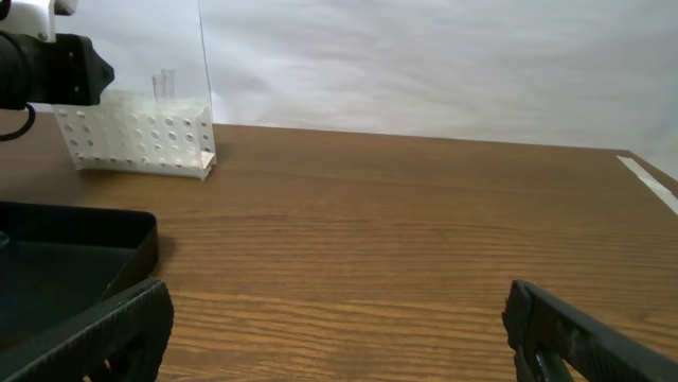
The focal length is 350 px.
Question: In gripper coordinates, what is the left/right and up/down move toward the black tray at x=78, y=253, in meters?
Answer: Shift 0.256m to the left and 0.135m down.

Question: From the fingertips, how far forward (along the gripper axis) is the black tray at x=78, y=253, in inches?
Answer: I'd say 7.5in.

